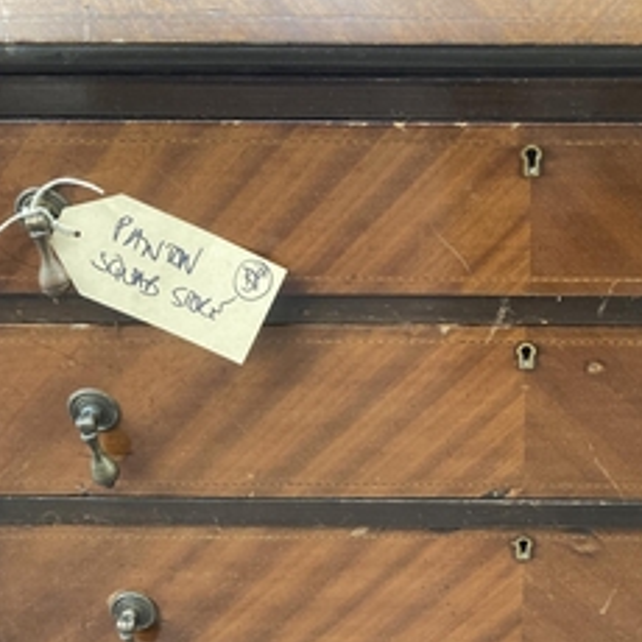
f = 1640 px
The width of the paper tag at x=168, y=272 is 5.6 centimetres.
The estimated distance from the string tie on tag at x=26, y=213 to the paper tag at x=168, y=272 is 7.8 centimetres.
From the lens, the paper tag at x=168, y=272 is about 86.5 centimetres away.
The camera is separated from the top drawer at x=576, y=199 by 85.6 centimetres.
